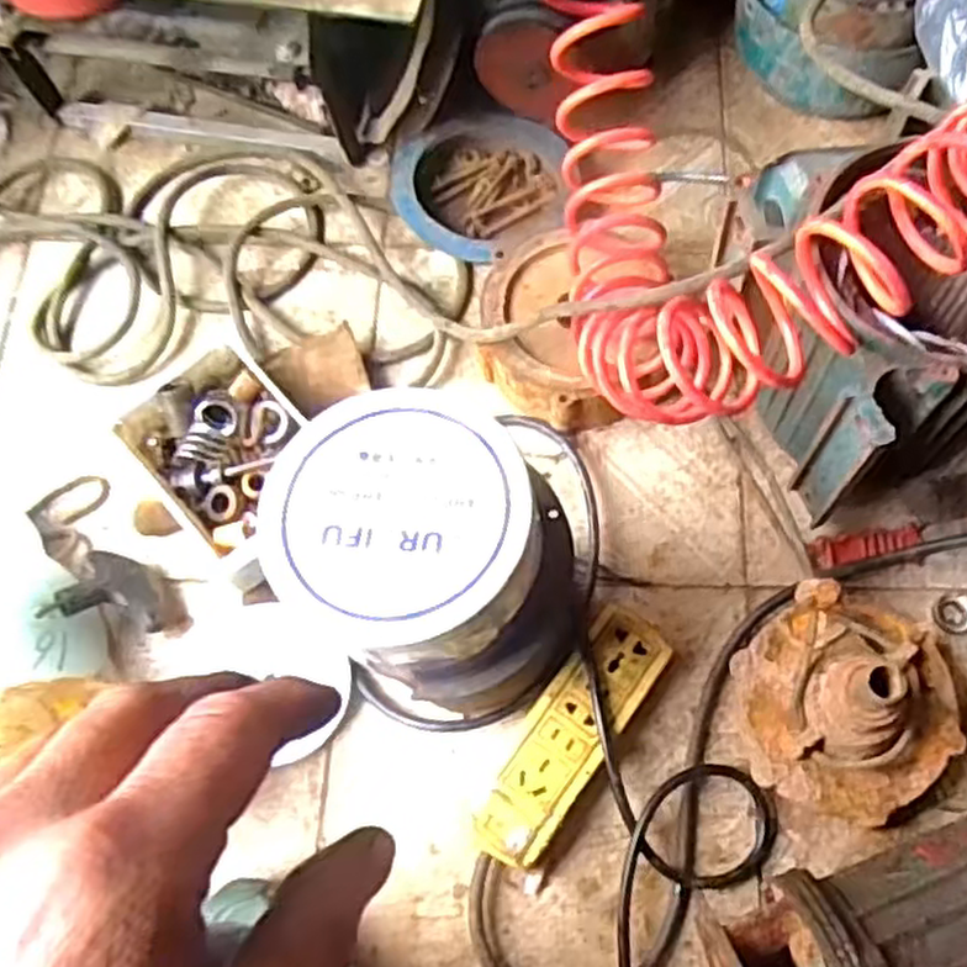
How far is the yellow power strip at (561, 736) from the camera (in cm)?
62.6
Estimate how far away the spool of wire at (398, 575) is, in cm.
45.3
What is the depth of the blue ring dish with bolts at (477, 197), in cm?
76.3
